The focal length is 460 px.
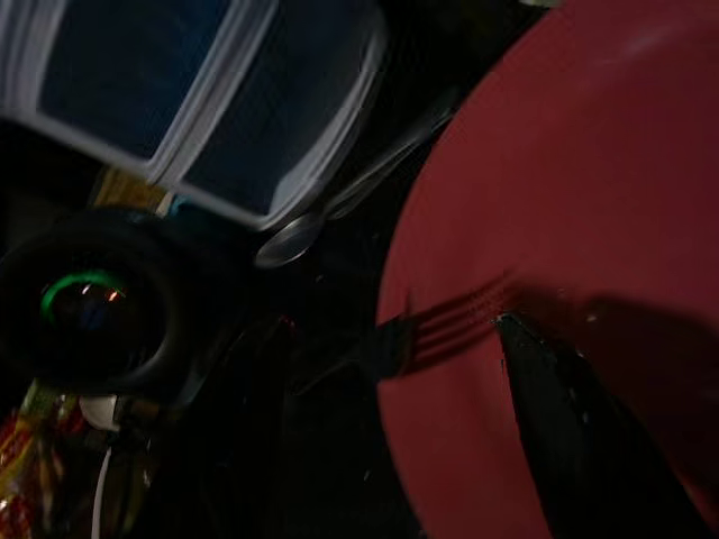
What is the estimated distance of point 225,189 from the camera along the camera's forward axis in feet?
1.20

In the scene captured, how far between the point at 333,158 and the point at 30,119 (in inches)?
8.26

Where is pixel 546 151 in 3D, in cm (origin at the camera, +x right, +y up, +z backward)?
(7.1, 4.4, -17.5)

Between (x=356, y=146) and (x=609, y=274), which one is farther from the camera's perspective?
(x=356, y=146)

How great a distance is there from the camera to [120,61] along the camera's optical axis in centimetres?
30.8

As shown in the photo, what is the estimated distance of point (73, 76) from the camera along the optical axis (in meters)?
0.30

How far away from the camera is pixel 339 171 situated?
1.207 feet

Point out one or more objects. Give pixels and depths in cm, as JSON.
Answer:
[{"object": "fork", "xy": [437, 330], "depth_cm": 18.7}, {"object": "spoon", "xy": [298, 236], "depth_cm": 37.5}]

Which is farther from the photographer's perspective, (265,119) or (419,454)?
(265,119)

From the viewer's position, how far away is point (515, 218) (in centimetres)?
17.9

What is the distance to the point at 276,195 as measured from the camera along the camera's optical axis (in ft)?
1.25

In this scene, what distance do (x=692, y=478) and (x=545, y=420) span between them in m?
0.05

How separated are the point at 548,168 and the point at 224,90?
0.24 m

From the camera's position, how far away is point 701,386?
0.348 ft

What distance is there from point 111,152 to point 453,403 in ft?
1.00

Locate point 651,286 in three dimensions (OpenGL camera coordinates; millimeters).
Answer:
(80, -6, -125)

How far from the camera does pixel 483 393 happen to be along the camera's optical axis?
0.524 ft

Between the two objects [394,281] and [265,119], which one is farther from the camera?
[265,119]
